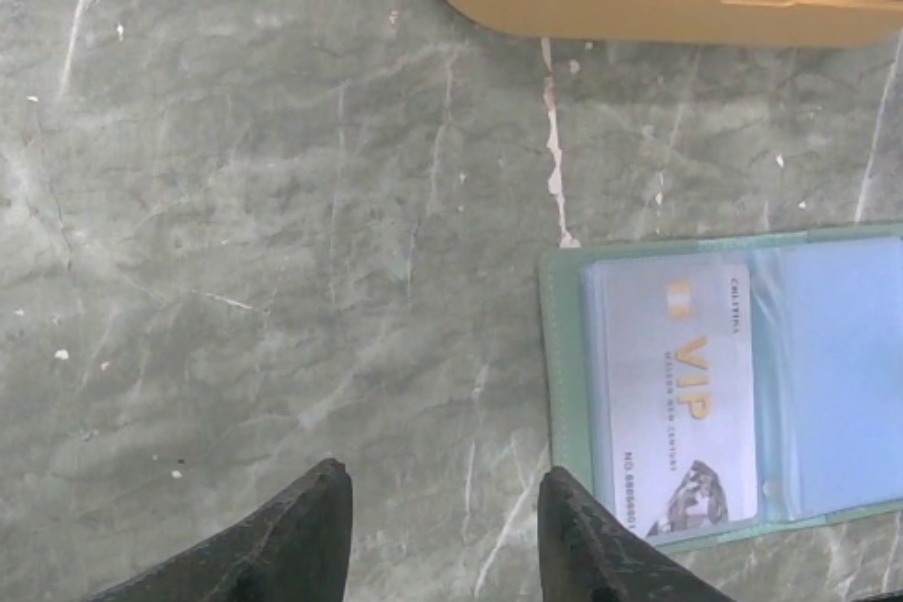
real length of the pale grey VIP card located at (676, 368) in m? A rough figure will do.
Answer: 0.09
